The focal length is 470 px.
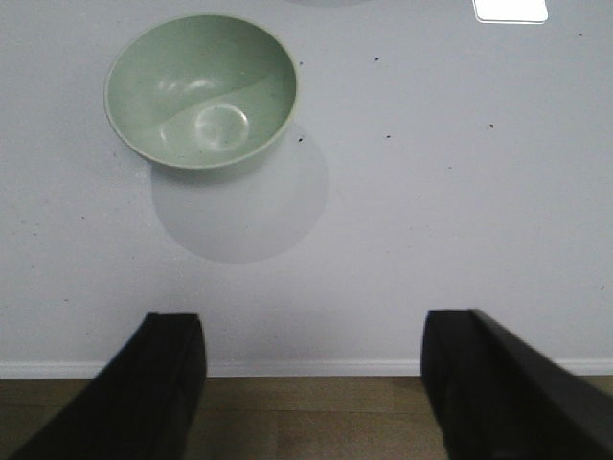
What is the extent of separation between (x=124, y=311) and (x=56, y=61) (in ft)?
0.770

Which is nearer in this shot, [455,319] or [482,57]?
[455,319]

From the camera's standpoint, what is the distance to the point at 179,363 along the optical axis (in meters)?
0.092

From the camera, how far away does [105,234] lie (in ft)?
1.130

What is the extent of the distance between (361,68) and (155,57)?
0.565ft

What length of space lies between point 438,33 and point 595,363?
0.980 feet

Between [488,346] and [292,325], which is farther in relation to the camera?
[292,325]

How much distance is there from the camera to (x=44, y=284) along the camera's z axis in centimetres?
32.8

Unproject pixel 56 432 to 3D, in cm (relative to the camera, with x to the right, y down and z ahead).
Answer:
(-3.9, 3.3, 7.4)

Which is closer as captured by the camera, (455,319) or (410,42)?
(455,319)

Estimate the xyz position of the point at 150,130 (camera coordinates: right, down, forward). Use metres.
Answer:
(-0.123, -0.071, 0.383)

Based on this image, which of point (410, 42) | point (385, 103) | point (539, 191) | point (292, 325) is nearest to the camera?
point (292, 325)

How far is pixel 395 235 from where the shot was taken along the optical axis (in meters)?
0.350

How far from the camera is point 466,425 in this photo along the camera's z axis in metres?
0.082

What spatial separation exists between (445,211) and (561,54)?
200 mm

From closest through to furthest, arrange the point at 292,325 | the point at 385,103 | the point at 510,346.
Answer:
1. the point at 510,346
2. the point at 292,325
3. the point at 385,103

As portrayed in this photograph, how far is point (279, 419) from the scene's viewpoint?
88.7 centimetres

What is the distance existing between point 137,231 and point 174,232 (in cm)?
2.7

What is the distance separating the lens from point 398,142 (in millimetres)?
383

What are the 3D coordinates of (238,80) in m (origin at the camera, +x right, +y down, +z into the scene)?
(-0.054, -0.116, 0.399)

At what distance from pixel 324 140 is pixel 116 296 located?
0.641 feet

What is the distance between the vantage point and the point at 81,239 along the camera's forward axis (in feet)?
1.124

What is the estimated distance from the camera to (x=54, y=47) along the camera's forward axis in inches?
16.37
